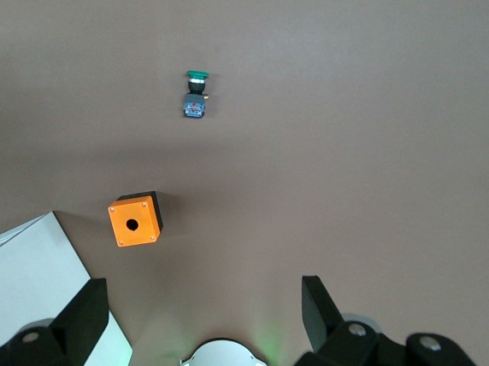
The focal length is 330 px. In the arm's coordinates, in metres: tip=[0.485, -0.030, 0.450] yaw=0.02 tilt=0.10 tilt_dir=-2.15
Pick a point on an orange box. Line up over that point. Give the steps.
Orange box: at (134, 214)
Where the gripper would land: (232, 144)
Gap right in the picture ≈ -0.171 m
Gap up in the picture ≈ -0.112 m
Picture right, in the arm's axes = (cos(yaw), sin(yaw)) = (cos(0.02), sin(0.02)) = (1.000, 0.020)
Picture up, in the arm's axes = (-sin(yaw), cos(yaw)) = (-0.020, 1.000)
Move = gap right × picture right + gap up × picture up = -0.171 × (1.000, 0.020) + (-0.112) × (-0.020, 1.000) = (-0.169, -0.115) m
Goal = tip + move = (0.485, -0.030) + (-0.169, -0.115) = (0.316, -0.145) m
Distance to move = √((-0.169)² + (-0.115)²) = 0.204 m
Lined up already (within 0.02 m)? 0.204 ≥ 0.02, so no
